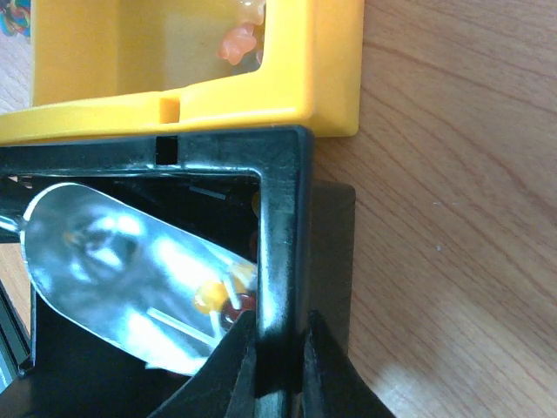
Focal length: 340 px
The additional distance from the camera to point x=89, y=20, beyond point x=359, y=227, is 5.0 cm.
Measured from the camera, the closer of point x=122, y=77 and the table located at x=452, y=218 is the table located at x=452, y=218.
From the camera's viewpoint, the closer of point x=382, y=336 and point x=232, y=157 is point x=232, y=157.
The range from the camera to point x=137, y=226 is 14.2 cm.
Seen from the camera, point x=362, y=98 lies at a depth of 13.5 cm.
